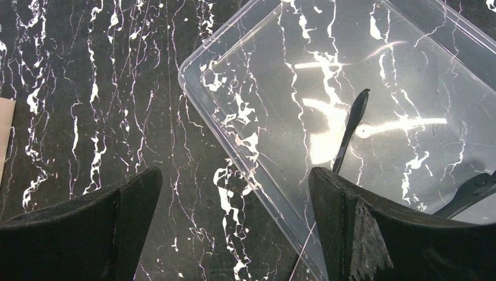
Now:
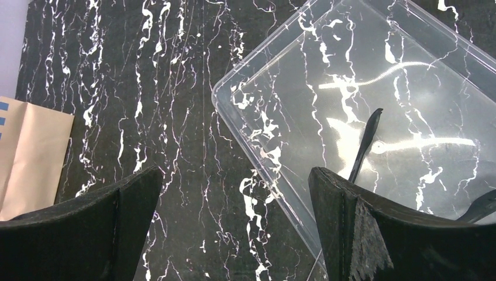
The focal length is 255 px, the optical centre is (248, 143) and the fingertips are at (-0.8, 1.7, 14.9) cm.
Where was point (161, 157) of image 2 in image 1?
[123, 147]
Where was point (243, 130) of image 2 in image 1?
[215, 115]
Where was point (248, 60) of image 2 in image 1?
[219, 34]
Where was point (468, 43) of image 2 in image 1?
[458, 16]
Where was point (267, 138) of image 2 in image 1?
[243, 123]
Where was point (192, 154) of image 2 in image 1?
[159, 143]
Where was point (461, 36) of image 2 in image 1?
[451, 7]
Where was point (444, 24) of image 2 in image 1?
out of view
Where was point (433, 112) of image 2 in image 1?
[420, 92]
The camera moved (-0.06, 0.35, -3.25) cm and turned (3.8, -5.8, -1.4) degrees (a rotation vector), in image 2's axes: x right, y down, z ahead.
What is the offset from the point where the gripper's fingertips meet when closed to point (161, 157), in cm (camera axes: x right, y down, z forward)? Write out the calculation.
In image 1: (123, 147)
Lens distortion: small
With the camera's turn undone = (123, 147) rotated by (-3.8, 5.8, 1.4) degrees = (153, 161)
Shift in x = 153 - 161 = -8 px, too small to triangulate
Depth ~ 38.4 cm
Right of the camera = (x - centre x) * depth / focal length = (161 - 248) * 38.4 / 255 = -13.1 cm
Down from the camera = (y - centre y) * depth / focal length = (157 - 143) * 38.4 / 255 = 2.1 cm
Offset = (right, down, depth) - fingertips = (-13.1, 2.1, 38.4) - (-0.8, 1.7, 14.9) = (-12.3, 0.4, 23.5) cm
Is that point where the fingertips would close? no
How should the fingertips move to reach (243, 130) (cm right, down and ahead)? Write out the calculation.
In image 1: (215, 115)
Lens distortion: small
With the camera's turn undone = (215, 115) rotated by (-3.8, 5.8, 1.4) degrees = (242, 132)
Shift in y = 132 - 130 = 2 px, too small to triangulate
Depth ~ 33.7 cm
Right of the camera = (x - centre x) * depth / focal length = (243 - 248) * 33.7 / 255 = -0.7 cm
Down from the camera = (y - centre y) * depth / focal length = (130 - 143) * 33.7 / 255 = -1.7 cm
Offset = (right, down, depth) - fingertips = (-0.7, -1.7, 33.7) - (-0.8, 1.7, 14.9) = (0.1, -3.4, 18.8) cm
Is that point where the fingertips would close? no
